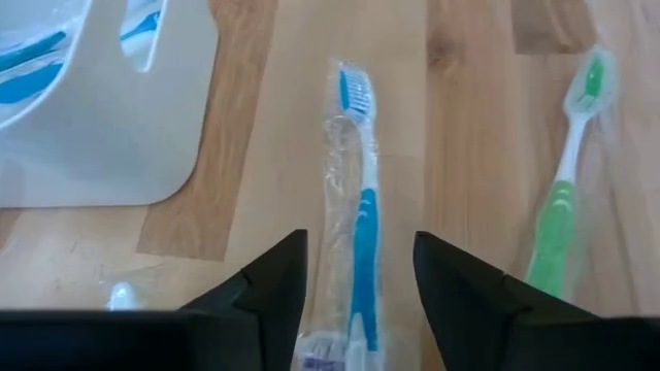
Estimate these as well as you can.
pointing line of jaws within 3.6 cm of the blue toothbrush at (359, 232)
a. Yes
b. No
a
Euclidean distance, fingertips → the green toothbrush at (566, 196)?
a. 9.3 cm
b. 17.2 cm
a
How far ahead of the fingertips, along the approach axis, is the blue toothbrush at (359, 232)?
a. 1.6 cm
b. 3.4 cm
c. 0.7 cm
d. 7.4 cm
b
